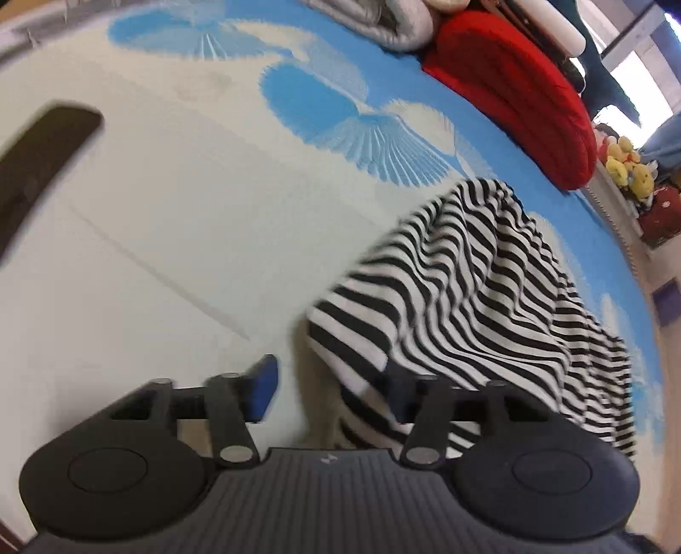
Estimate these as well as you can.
more distant: the spot at column 108, row 100 or the spot at column 374, row 402:
the spot at column 108, row 100
the spot at column 357, row 194 vs the spot at column 384, row 29 closest:
the spot at column 357, row 194
depth to the spot at column 529, row 207:
50.0 cm
the spot at column 477, row 105-the spot at column 368, row 46 closer to camera:
the spot at column 368, row 46
distance from the spot at column 529, row 207 to the spot at column 357, row 194:
41.9 cm
the spot at column 384, row 29 ↔ the spot at column 477, row 105 distance:
29.3 cm
